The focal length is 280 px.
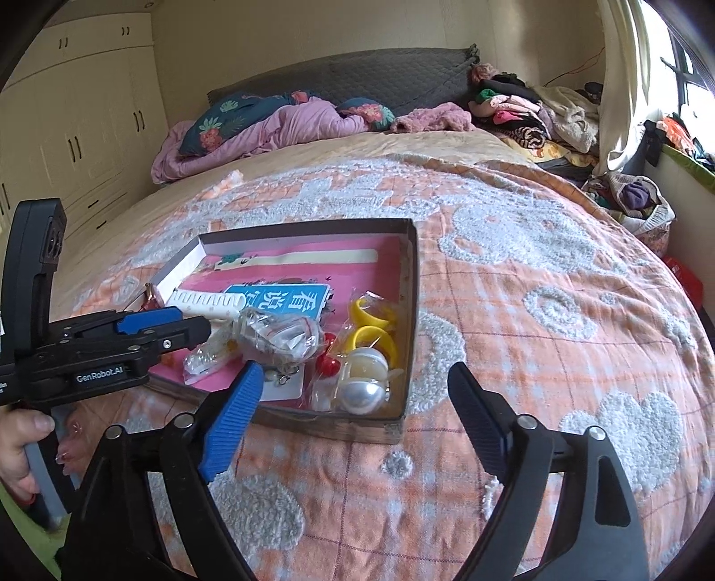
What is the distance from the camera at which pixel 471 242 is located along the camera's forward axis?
0.303 meters

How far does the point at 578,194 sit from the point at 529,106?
45.16 inches

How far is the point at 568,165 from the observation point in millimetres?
1028

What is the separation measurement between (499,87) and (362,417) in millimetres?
1793

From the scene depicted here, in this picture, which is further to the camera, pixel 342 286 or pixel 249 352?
pixel 342 286

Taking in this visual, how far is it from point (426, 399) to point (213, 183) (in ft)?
3.577

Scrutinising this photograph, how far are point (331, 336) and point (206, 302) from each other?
0.119m

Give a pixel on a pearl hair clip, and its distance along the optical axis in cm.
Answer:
(362, 388), 12.5 cm

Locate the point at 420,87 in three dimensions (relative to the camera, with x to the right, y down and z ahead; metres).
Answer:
(0.444, -1.401, 1.449)

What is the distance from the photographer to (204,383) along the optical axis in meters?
0.191

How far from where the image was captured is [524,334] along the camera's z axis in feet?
0.608

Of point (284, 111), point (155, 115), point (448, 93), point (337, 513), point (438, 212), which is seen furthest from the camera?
point (155, 115)

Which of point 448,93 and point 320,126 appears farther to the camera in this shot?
point 448,93

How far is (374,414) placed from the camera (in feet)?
0.418

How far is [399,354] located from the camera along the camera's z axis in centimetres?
17.8

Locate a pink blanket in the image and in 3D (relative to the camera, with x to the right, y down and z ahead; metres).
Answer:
(286, 124), at (-0.365, -0.891, 1.226)

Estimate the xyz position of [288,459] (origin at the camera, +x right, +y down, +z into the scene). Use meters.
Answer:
(-0.042, 0.106, 0.149)

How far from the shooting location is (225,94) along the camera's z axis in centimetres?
167.4

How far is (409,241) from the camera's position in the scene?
0.282 metres
